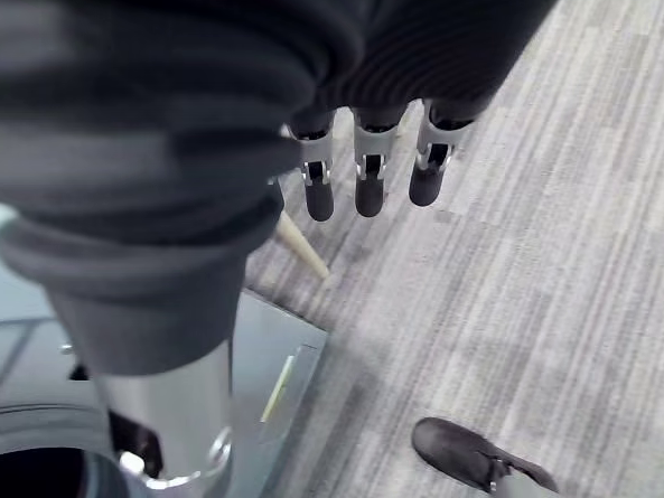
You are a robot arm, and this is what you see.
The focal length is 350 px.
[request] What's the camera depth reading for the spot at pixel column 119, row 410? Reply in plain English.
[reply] The camera's distance to the spot at pixel column 119, row 410 comes out to 70 mm.
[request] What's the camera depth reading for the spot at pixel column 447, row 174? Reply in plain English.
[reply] The camera's distance to the spot at pixel column 447, row 174 comes out to 712 mm.
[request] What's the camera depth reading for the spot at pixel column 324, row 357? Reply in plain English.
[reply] The camera's distance to the spot at pixel column 324, row 357 comes out to 629 mm.
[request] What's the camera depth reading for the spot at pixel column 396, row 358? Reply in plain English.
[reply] The camera's distance to the spot at pixel column 396, row 358 comes out to 606 mm.
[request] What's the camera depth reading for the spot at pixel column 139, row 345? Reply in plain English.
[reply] The camera's distance to the spot at pixel column 139, row 345 comes out to 62 mm.
